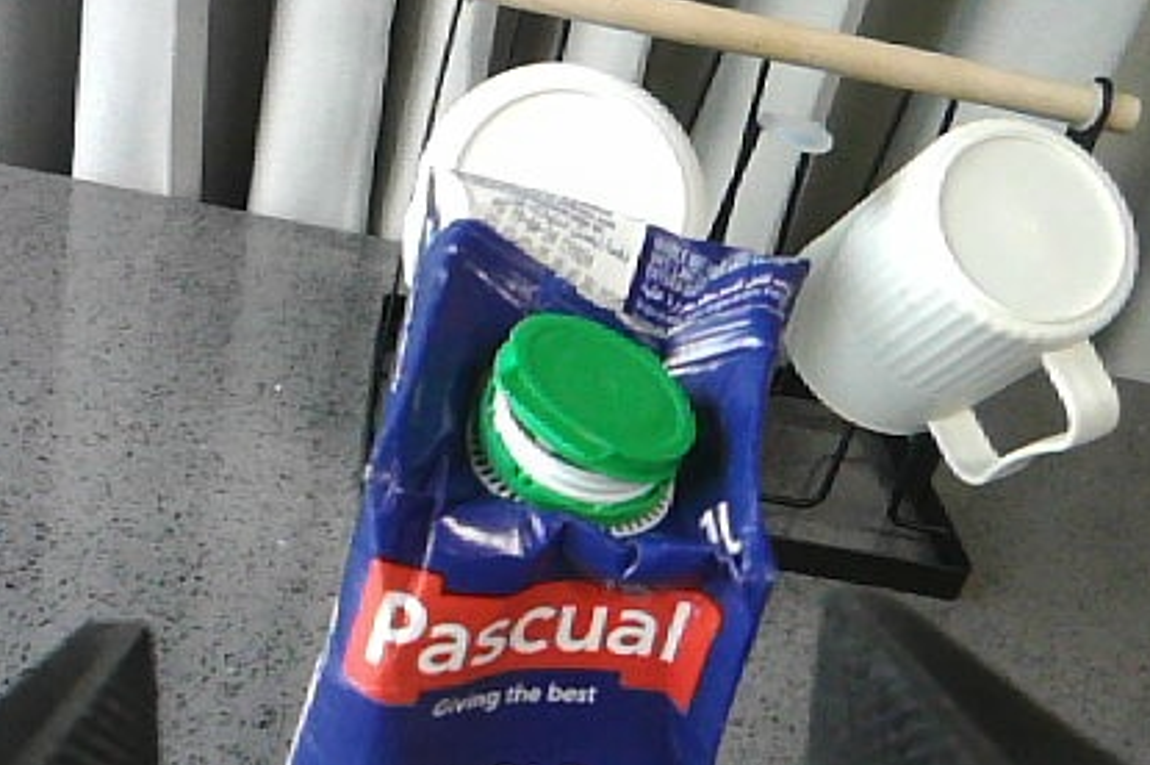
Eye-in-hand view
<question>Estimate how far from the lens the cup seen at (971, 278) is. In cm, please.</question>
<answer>41.0 centimetres</answer>
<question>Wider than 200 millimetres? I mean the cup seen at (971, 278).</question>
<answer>Nope</answer>
